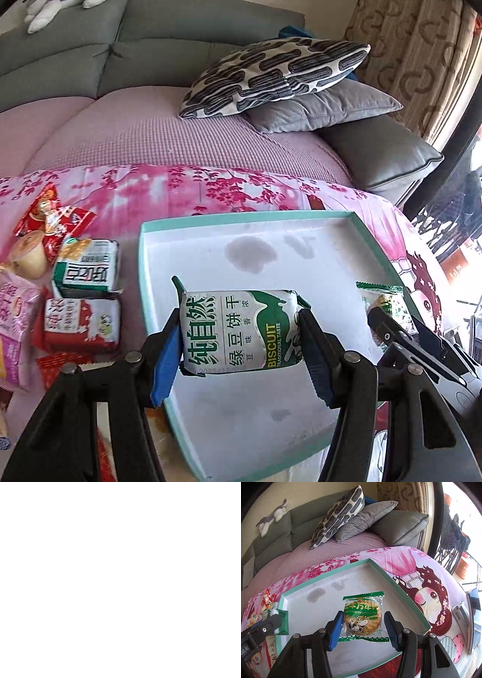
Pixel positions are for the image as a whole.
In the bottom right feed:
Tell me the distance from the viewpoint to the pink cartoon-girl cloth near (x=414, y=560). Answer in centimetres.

Its depth is about 28.1cm.

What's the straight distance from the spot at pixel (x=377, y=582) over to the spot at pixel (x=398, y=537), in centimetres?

They're about 29.8cm apart.

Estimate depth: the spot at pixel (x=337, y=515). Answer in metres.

0.322m from the camera.

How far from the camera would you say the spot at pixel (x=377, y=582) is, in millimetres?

I'd estimate 226mm.

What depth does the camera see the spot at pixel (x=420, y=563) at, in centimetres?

The camera is 27.0cm from the spot at pixel (x=420, y=563).

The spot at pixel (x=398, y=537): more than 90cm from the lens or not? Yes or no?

no

